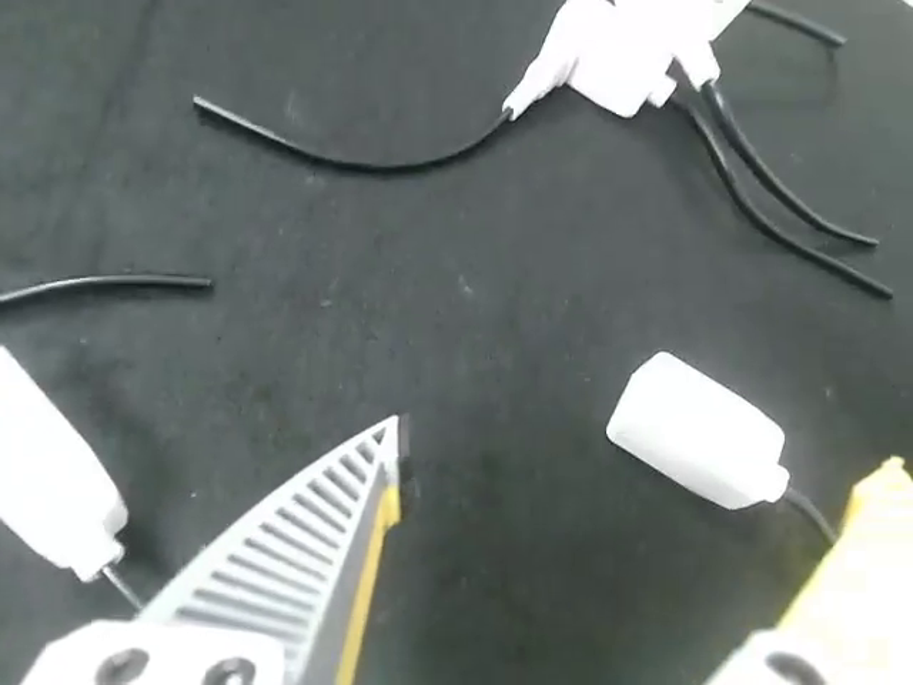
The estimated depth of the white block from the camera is 0.199 meters.
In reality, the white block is 0.034 meters wide.
